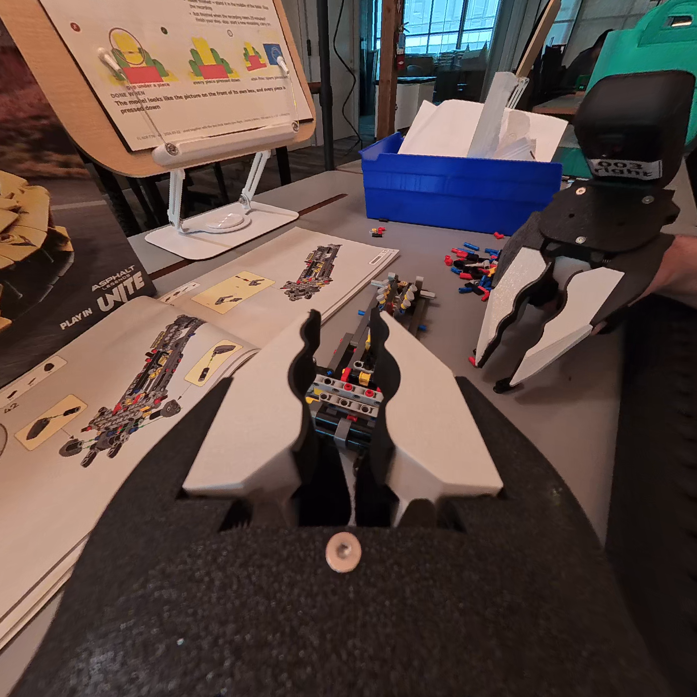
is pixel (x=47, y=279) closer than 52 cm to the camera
yes
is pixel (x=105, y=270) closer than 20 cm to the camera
no
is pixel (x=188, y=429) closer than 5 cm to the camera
no
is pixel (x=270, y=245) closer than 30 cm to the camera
no
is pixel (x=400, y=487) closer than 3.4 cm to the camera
no
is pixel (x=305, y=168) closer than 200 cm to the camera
no
